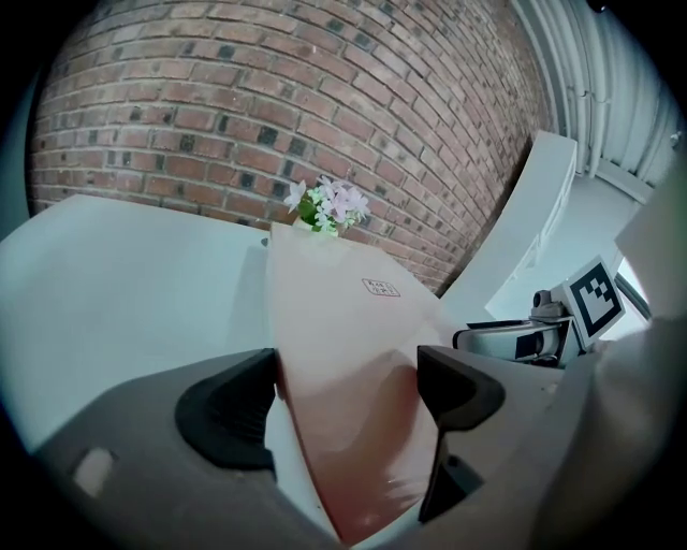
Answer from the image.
(1) What is the distance between the camera and point 472,276? Answer in cm. Answer in a sentence.
Solution: The depth is 81.3 centimeters.
(2) How far is point 195,240 from me, looking through this camera? Answer in cm. Tell me briefly.
Solution: Depth: 25.5 centimeters.
(3) what depth is point 268,128 at
Answer in cm. Tell me briefly.
Solution: Roughly 27.7 centimeters.
(4) Do you think point 305,144 or point 406,203 is closer to the camera? Answer in a sentence.
Solution: Pretty sure it's point 305,144.
(5) Distance of point 220,199 from the lens? Answer in cm. Tell me briefly.
Solution: 33.0 centimeters or so.
(6) How much distance separates the camera from point 194,270? Answer in cm. Answer in a sentence.
Solution: I'd say 20.7 centimeters.
(7) what's the real distance point 194,270 to point 472,276
Answer in cm. Tell me briefly.
Solution: Straight line: 116.8 centimeters.
